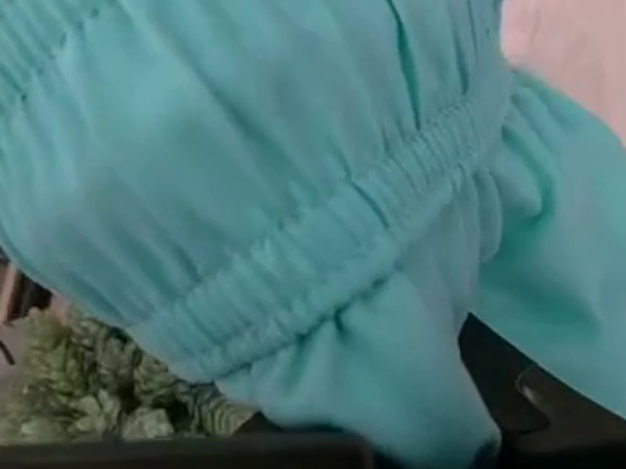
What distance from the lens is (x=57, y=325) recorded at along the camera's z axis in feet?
1.00

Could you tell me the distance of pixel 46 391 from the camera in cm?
28.7

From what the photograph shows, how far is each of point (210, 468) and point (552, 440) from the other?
1.40 inches

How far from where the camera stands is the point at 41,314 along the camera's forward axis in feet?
1.03

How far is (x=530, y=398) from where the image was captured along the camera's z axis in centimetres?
6.5

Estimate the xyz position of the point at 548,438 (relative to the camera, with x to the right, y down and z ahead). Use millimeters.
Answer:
(23, 19, 55)

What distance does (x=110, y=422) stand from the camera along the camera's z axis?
0.27 m

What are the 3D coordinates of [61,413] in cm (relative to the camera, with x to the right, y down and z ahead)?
(-11.5, 8.2, 28.1)

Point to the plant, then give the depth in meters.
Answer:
(106, 385), 0.277 meters

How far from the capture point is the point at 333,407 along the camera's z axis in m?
0.06

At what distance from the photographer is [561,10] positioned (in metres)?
0.33

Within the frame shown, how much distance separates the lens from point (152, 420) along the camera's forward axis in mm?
260
